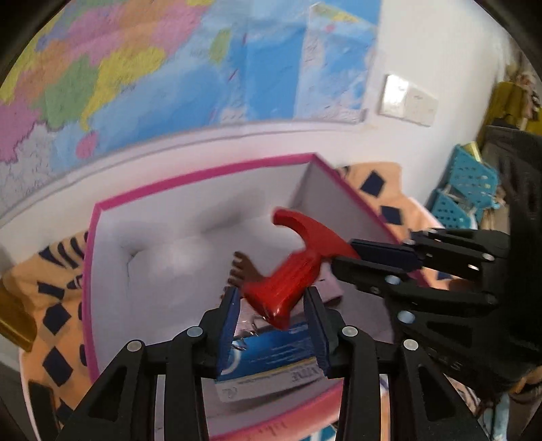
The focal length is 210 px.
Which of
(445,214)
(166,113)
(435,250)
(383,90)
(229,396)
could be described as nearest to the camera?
(435,250)

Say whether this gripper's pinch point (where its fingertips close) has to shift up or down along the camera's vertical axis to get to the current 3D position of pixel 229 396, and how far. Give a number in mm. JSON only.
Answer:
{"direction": "down", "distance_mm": 109}

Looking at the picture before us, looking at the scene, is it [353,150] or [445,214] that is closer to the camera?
[353,150]

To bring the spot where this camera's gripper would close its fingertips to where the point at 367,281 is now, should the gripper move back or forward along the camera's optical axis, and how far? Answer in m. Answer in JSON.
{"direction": "back", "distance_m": 0.022}

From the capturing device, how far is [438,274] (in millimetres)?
287

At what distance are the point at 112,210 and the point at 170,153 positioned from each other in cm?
9.9

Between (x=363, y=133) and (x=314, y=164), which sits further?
(x=363, y=133)

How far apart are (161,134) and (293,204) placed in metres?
0.221

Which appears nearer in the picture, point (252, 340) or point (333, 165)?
point (252, 340)

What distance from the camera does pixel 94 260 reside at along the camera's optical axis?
149mm

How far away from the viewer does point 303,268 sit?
0.124 meters

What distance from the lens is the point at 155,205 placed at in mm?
219

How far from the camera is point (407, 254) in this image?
119mm

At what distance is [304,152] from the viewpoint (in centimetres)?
31.0

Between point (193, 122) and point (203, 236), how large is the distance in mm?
157

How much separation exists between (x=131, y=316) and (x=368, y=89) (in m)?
0.481

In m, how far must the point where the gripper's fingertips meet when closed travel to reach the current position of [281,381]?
0.098

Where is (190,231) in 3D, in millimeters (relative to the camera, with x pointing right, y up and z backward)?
(-115, 9, -277)

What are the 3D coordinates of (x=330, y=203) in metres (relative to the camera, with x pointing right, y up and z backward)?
(0.079, 0.047, -0.271)

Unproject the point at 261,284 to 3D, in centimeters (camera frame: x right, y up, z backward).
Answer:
(-0.6, -2.5, -11.3)

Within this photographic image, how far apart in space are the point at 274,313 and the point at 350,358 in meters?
0.047

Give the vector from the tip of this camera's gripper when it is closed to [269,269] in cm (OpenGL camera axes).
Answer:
(-0.2, -0.6, -14.0)

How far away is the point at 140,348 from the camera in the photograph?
6.0 centimetres

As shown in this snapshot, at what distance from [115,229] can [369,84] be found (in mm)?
434

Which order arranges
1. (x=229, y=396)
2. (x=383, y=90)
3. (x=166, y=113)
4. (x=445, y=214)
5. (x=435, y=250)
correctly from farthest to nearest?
(x=445, y=214) > (x=383, y=90) > (x=166, y=113) > (x=229, y=396) > (x=435, y=250)

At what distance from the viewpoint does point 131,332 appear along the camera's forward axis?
0.600ft

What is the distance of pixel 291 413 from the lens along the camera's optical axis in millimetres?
92
